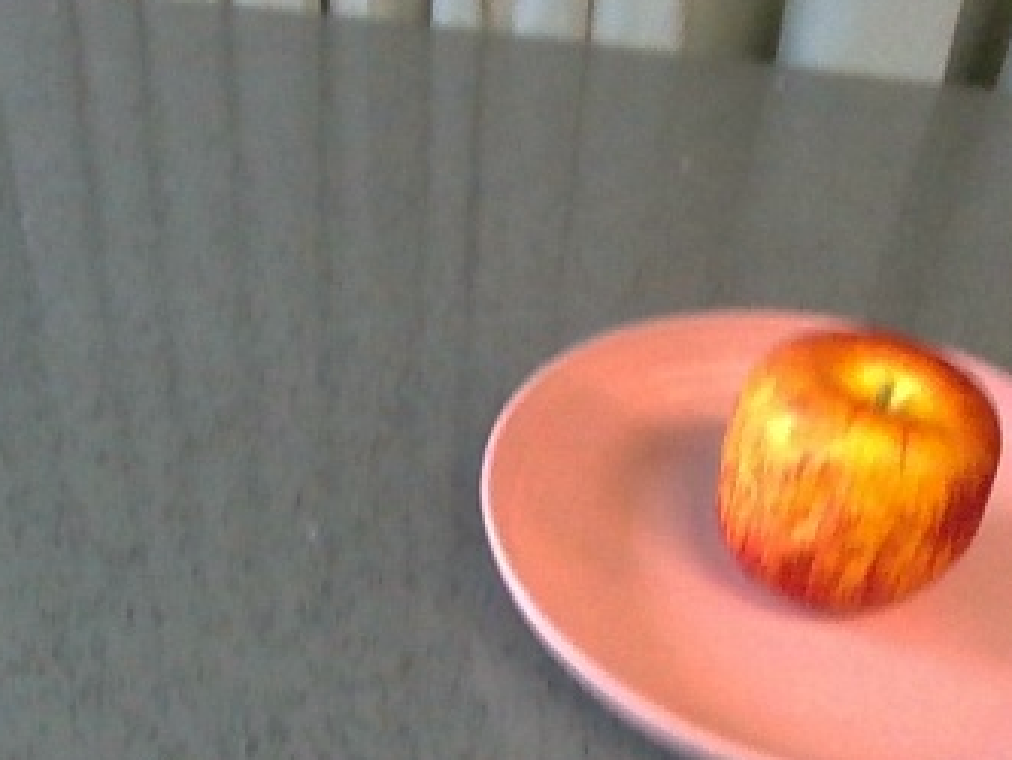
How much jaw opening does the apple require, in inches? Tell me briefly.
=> The apple is approximately 2.6 inches in width.
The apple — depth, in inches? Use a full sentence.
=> Judging by eye, the apple is 11.1 inches from the camera.
